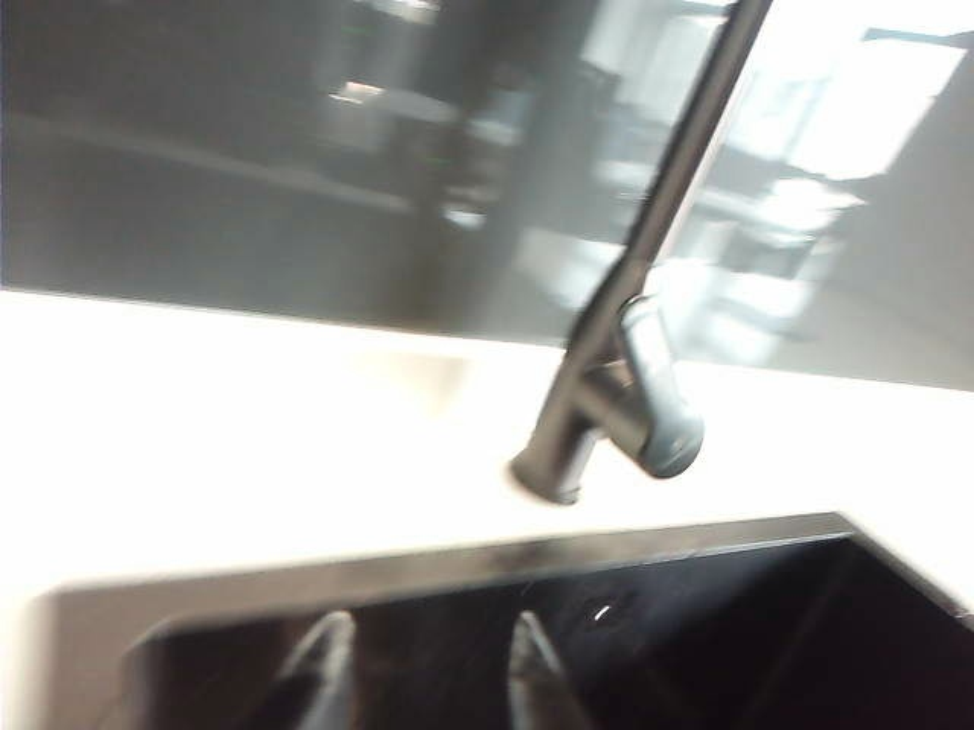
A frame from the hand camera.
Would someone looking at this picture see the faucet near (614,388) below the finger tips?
no
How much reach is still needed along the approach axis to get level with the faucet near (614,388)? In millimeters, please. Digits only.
233
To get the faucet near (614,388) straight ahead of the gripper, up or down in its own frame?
down
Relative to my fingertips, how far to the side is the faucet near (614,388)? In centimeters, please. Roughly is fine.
right by 6
